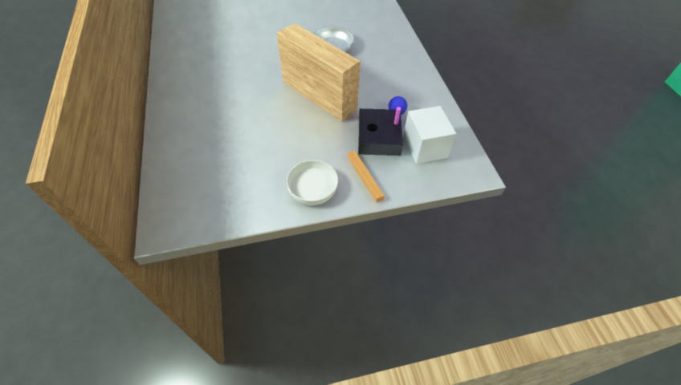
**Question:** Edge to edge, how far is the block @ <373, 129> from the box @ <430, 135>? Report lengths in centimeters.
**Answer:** 0.8

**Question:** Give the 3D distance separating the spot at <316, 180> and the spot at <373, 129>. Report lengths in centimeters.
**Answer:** 17.6

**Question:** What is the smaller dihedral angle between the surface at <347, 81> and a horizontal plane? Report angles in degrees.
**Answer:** 90

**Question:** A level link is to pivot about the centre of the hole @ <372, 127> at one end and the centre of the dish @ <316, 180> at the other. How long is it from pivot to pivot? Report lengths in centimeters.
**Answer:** 18.1

